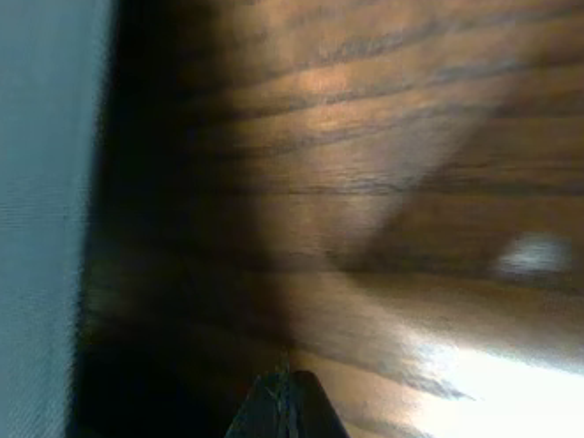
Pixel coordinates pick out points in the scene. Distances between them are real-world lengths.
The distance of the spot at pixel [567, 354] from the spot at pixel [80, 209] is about 0.080 m.
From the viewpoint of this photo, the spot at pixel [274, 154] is 0.109 m away.
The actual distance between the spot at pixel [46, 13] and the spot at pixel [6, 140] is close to 0.027 m.
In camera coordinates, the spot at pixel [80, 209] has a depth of 0.095 m.
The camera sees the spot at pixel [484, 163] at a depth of 0.085 m.
